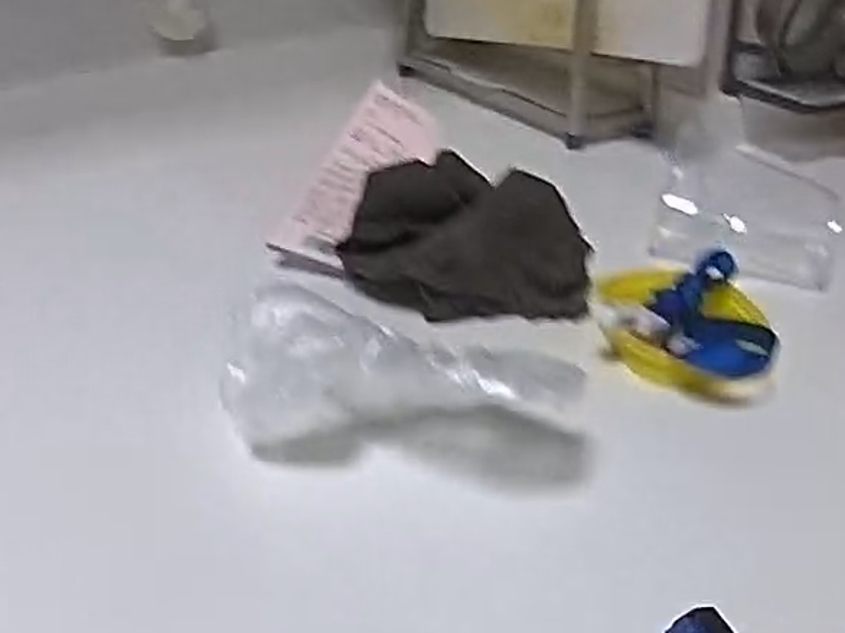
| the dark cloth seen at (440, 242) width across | 0.111 metres |
